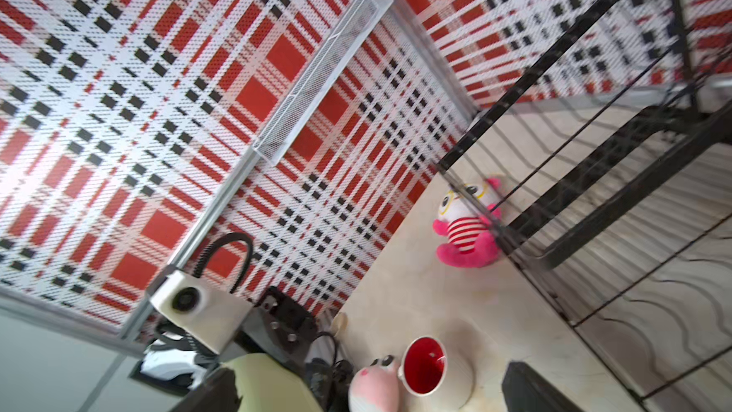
jaws left of the white mug?
Yes
Is it more than 100 cm in a straight line from the gripper's fingertips to the pink plush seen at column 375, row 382?
No
